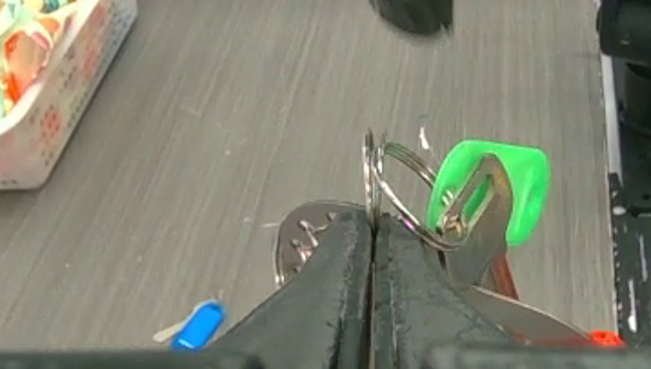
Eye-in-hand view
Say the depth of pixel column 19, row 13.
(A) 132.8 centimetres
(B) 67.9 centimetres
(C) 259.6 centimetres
(B) 67.9 centimetres
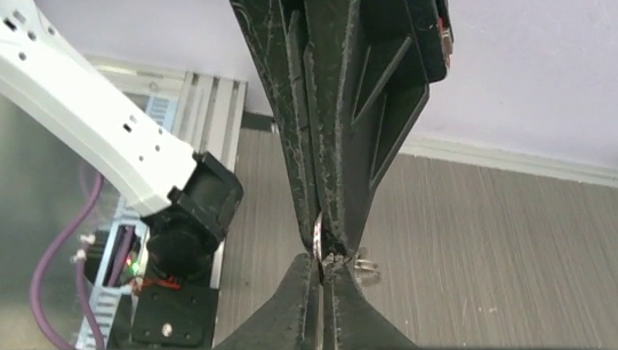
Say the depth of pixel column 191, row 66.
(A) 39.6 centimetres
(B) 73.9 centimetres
(B) 73.9 centimetres
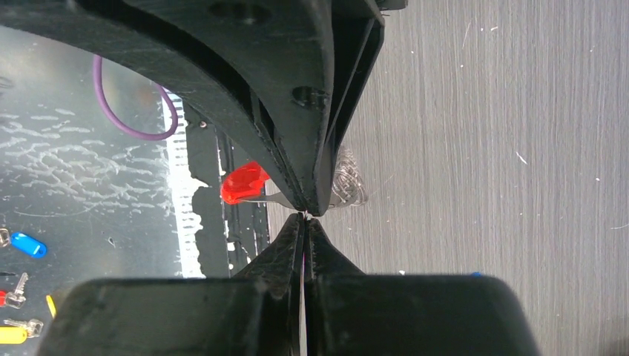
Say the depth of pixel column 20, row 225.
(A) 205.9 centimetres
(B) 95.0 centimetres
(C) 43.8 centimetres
(C) 43.8 centimetres
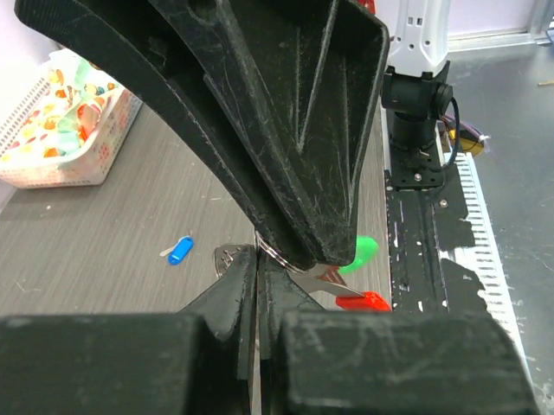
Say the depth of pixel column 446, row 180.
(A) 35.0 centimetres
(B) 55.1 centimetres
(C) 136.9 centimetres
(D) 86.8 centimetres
(B) 55.1 centimetres
